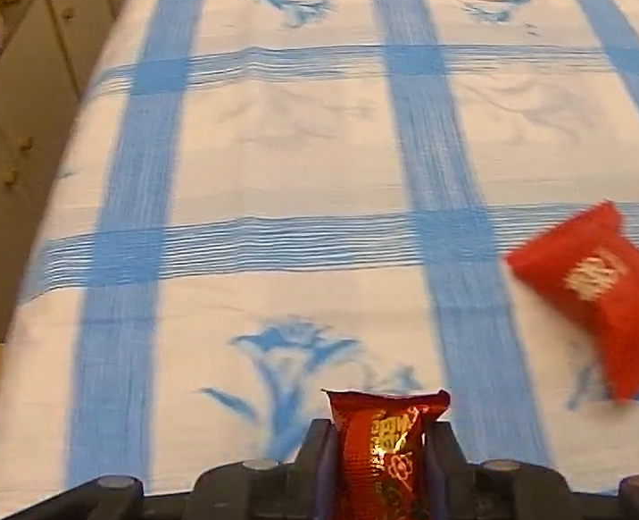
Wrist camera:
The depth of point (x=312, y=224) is 9.6 in.
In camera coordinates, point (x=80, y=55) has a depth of 47.3 in.
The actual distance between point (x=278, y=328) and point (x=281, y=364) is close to 0.5 in.
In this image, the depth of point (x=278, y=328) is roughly 8.5 in.
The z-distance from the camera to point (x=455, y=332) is 8.4 in.
